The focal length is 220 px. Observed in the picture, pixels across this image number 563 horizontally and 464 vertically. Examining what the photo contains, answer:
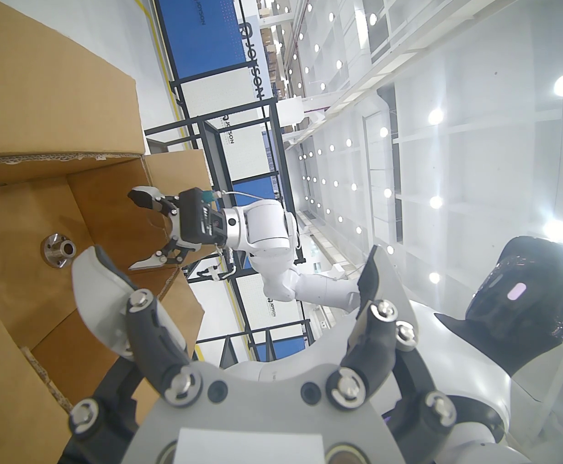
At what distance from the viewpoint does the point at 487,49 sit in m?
3.532

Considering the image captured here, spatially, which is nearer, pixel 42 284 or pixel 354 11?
pixel 42 284

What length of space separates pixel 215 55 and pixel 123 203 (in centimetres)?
310.1

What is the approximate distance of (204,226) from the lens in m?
0.268

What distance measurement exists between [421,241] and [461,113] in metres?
2.799

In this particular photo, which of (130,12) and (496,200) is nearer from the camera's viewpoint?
(130,12)

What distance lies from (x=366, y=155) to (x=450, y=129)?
211.8 centimetres

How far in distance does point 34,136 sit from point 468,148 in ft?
18.858

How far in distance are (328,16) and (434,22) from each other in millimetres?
2906

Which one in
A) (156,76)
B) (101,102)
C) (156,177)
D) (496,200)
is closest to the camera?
(101,102)

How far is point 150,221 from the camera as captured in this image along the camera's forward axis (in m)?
0.398

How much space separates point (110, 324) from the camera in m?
0.075

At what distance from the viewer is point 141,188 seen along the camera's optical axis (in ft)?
1.068

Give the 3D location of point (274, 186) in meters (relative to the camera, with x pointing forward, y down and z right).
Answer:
(3.176, -0.653, -0.104)

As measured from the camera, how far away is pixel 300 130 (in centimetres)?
721.2

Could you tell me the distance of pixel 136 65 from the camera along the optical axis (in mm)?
1862

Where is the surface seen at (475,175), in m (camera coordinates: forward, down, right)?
(4.220, -1.077, 3.670)

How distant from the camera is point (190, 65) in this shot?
101.96 inches

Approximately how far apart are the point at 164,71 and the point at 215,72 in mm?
595

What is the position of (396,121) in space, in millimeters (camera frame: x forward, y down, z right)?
(5541, -2732, 2834)

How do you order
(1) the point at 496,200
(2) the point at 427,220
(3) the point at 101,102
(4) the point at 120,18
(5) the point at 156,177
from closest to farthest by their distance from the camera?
(3) the point at 101,102 < (5) the point at 156,177 < (4) the point at 120,18 < (1) the point at 496,200 < (2) the point at 427,220

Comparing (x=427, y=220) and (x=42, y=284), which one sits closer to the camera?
(x=42, y=284)

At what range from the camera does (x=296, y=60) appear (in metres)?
6.543
